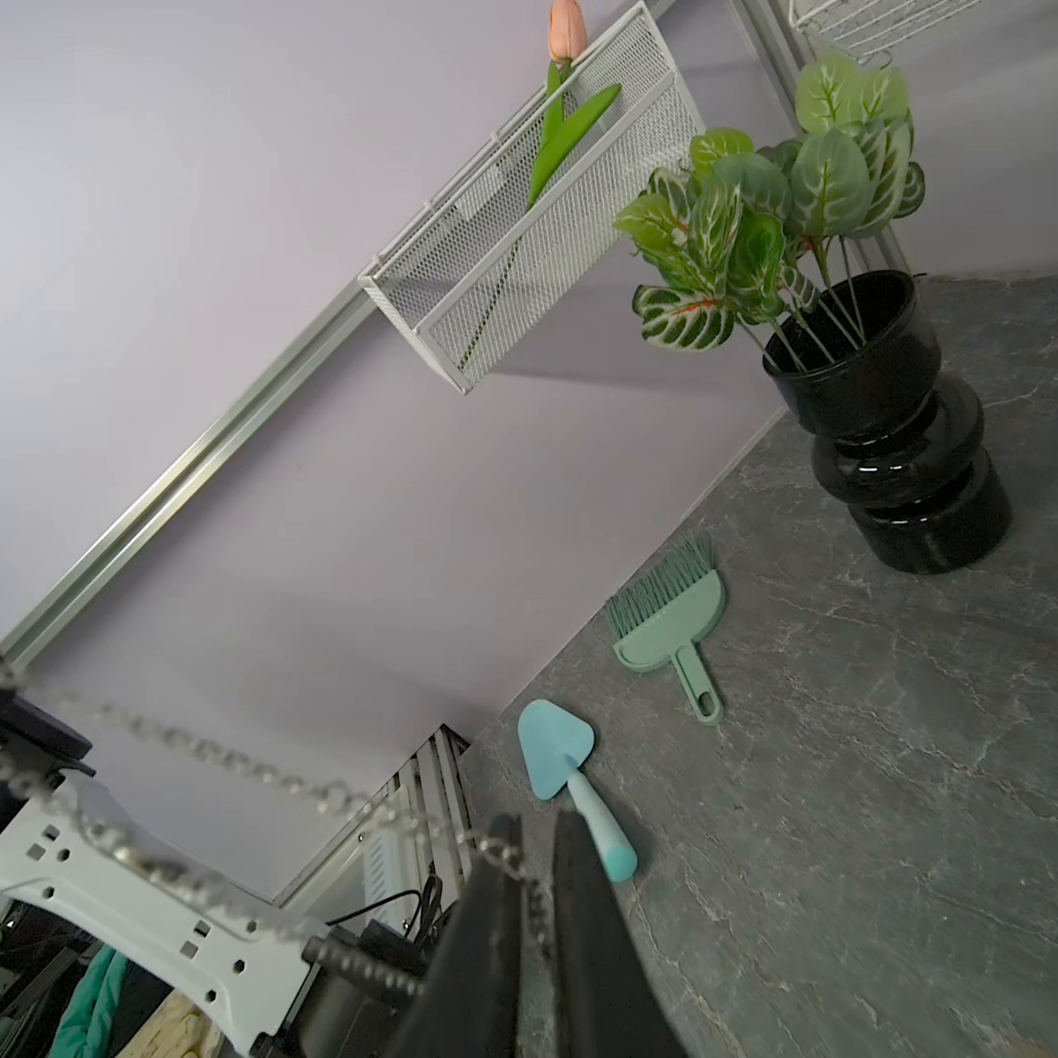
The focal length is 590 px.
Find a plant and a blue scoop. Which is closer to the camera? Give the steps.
Plant: at (740, 211), depth ≈ 31.5 cm
Blue scoop: at (557, 740), depth ≈ 53.8 cm
Compare the depths: 31.5 < 53.8
Closer to the camera: plant
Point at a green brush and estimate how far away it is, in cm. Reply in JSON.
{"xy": [669, 607], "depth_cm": 55.7}
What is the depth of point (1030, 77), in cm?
45.5
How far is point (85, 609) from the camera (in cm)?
54.4
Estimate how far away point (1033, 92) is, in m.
0.458
